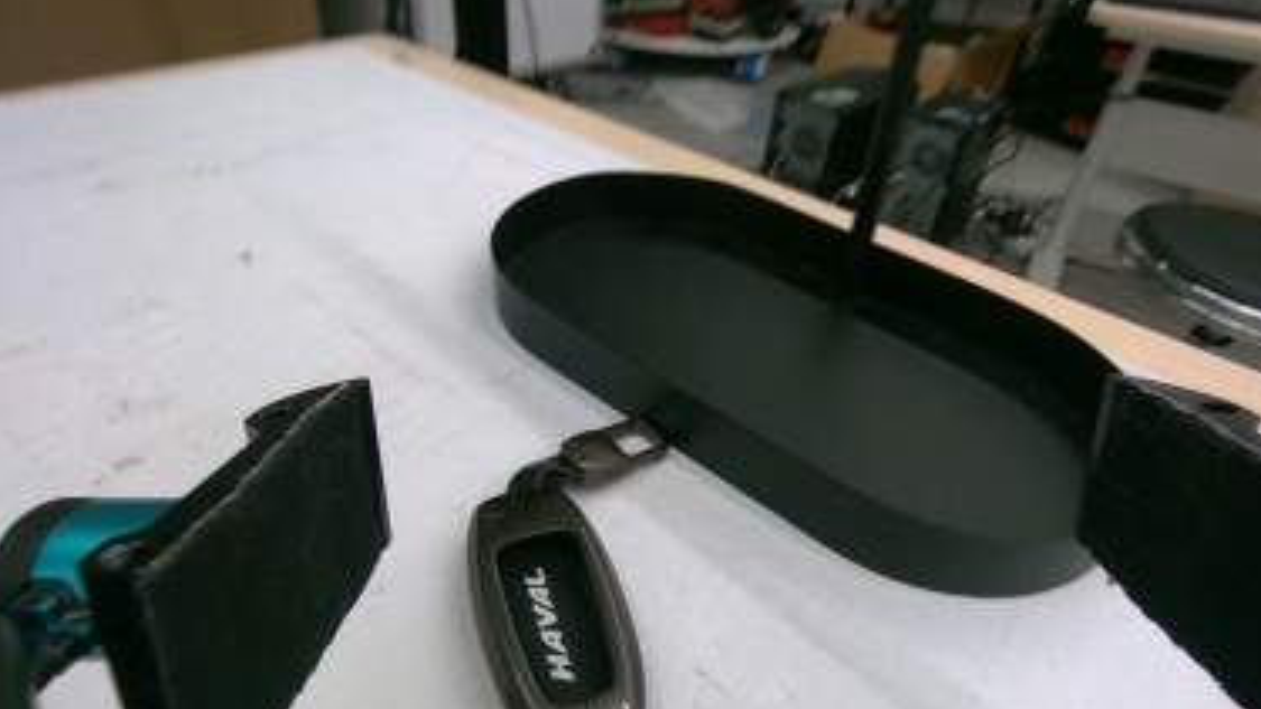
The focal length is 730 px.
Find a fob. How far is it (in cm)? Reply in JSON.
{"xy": [549, 606], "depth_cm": 20.5}
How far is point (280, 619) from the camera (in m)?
0.07
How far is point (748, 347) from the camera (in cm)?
33.5
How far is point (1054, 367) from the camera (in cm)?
31.9
